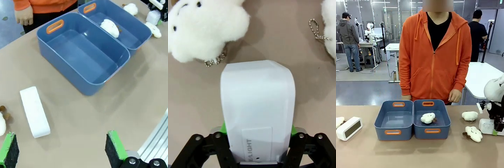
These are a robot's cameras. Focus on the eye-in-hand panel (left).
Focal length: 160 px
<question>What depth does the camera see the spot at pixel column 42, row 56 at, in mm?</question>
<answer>555</answer>
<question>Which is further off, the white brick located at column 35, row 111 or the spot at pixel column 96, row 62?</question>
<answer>spot at pixel column 96, row 62</answer>
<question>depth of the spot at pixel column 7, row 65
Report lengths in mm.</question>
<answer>513</answer>
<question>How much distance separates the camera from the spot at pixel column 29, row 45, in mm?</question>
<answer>570</answer>
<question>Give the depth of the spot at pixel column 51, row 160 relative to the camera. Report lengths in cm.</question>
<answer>40.4</answer>
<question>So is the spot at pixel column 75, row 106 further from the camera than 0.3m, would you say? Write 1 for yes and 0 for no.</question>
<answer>1</answer>
